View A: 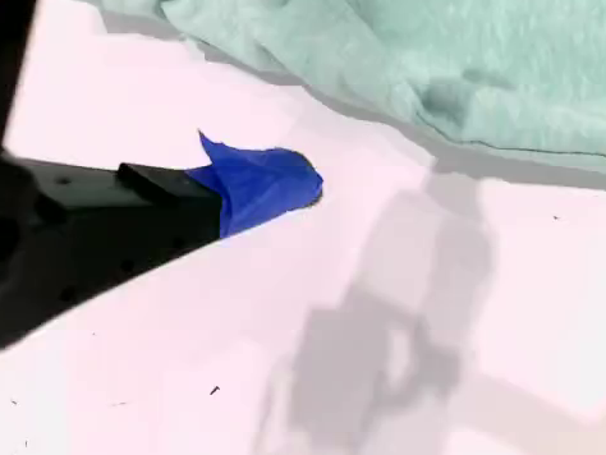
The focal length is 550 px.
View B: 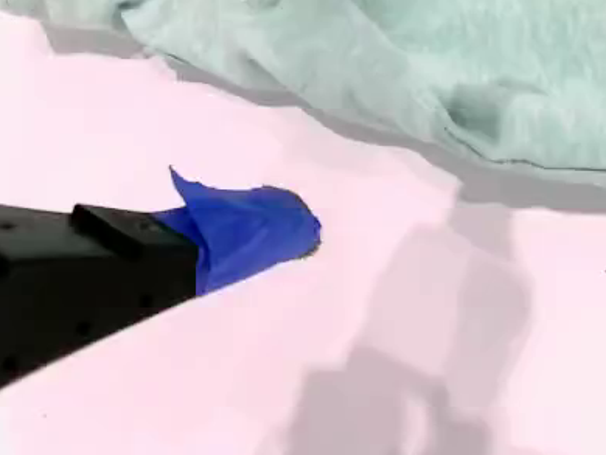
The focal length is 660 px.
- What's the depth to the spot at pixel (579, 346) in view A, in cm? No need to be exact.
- 14 centimetres.
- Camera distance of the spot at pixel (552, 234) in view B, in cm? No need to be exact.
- 15 centimetres.
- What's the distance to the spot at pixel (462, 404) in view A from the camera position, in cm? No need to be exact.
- 15 centimetres.
